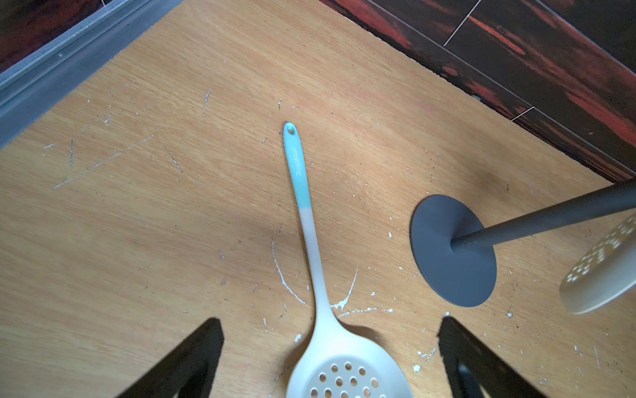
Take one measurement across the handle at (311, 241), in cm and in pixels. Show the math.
Real size ≈ 21.3 cm
Opposite edges: (290, 122), (326, 323)
Apparent size = √((326 - 290)² + (323 - 122)²) = 204 px
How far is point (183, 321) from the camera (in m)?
0.181
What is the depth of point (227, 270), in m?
0.205
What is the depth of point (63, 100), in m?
0.212
